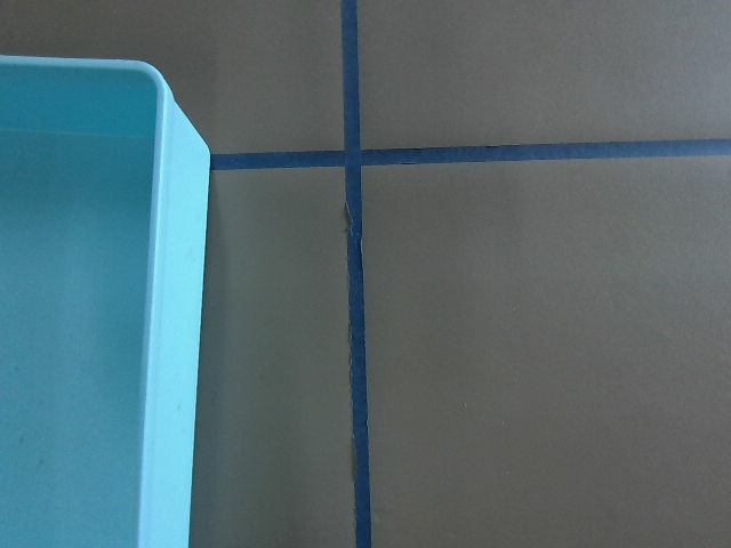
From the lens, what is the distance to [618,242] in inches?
13.69

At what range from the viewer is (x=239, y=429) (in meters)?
0.345

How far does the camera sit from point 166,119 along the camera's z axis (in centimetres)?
24.4

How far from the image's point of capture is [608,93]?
1.141ft

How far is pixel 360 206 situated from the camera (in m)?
0.346

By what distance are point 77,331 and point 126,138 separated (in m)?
0.129

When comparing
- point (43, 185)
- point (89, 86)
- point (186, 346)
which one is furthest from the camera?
point (43, 185)

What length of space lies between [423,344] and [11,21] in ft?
1.127

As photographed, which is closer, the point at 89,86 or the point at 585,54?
the point at 89,86

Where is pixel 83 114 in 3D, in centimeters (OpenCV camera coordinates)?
(-16.4, -9.2, 30.7)

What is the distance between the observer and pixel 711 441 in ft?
1.142

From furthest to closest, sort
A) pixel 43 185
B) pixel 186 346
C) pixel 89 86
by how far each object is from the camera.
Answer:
pixel 43 185 > pixel 186 346 > pixel 89 86

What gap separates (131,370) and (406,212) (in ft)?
0.671

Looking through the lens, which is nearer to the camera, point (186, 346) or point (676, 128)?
point (186, 346)

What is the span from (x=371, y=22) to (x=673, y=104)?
8.15 inches

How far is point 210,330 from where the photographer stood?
1.132 ft

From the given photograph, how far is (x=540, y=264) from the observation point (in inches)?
13.67

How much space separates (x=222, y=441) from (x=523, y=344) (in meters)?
0.208

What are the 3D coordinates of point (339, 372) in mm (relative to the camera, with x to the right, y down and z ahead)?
(-17, 66, 346)

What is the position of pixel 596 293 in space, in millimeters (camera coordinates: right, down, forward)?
(152, 14, 348)

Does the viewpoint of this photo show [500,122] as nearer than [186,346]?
No

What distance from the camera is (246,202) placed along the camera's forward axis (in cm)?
34.5

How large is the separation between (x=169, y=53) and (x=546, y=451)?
360 mm
